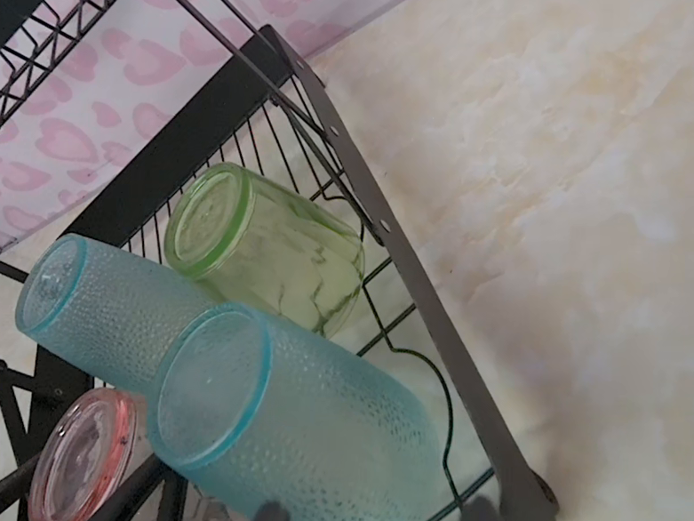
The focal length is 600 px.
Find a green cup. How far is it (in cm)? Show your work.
Pixel: (267, 250)
Opposite edges: (178, 204), (357, 297)
Apparent size = sqrt((357 - 178)**2 + (297 - 204)**2) = 202 px
Real size ~ 11.2 cm
Depth = focal length * real size / apparent size = 600 * 11.2 / 202 = 33.3 cm
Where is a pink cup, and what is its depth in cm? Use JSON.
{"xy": [82, 469], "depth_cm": 27.1}
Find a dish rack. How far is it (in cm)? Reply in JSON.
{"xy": [184, 130], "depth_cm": 52.9}
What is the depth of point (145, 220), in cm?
56.0
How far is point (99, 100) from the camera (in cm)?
66.7
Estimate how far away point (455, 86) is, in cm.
42.5
